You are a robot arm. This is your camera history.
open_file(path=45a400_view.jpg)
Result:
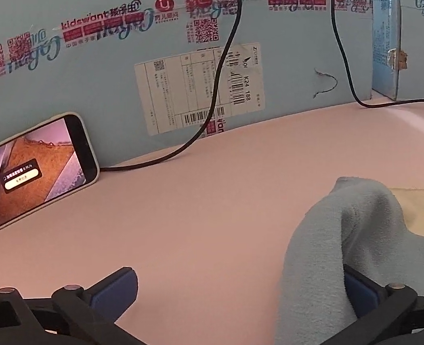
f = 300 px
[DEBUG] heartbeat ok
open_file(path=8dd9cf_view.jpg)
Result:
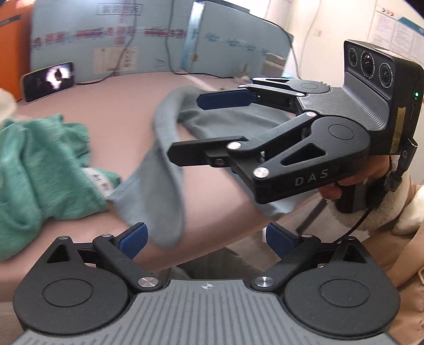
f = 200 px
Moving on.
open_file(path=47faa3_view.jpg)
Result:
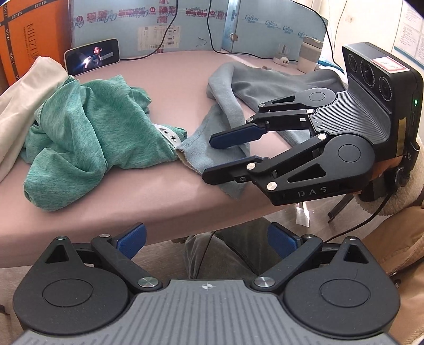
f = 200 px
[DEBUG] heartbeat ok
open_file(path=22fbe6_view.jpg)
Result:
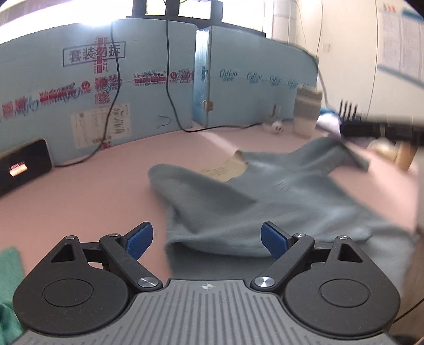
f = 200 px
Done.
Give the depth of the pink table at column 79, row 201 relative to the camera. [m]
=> The camera is 0.240 m from the pink table at column 79, row 201.
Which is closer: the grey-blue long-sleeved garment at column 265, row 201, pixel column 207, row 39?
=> Closer: the grey-blue long-sleeved garment at column 265, row 201
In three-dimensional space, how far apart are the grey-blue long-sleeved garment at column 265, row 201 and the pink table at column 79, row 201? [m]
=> Around 0.260 m, point to point.
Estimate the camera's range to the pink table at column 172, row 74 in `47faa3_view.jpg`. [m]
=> 0.369 m.
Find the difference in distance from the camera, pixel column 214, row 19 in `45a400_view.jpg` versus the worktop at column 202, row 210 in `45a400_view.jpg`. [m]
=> 0.051 m, approximately.
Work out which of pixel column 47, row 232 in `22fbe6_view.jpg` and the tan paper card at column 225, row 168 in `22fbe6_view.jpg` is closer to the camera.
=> Pixel column 47, row 232 in `22fbe6_view.jpg`, it seems.
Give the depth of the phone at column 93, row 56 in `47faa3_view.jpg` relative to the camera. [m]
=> The depth is 0.364 m.
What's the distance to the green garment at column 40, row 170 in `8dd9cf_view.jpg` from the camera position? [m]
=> It's about 0.138 m away.
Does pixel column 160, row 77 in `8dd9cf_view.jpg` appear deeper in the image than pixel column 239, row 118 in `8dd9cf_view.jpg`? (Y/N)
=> Y
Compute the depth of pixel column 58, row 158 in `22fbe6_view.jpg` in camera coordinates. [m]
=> Around 0.315 m.
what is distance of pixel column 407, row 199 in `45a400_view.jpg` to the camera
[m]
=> 0.188 m from the camera.
